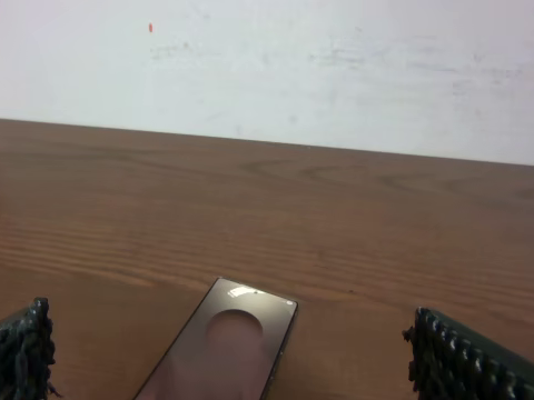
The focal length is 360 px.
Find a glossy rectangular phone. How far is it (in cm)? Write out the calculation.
Pixel: (218, 362)
Edge pixels: (178, 336), (273, 372)
Size in the image = sqrt((273 - 178)^2 + (372 - 336)^2) = 102 px
Real size: about 7.5 cm
Distance from the camera = focal length * real size / size in the image = 360 * 7.5 / 102 = 26.5 cm
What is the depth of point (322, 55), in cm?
53.8
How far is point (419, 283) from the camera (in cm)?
34.6
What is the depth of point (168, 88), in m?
0.586
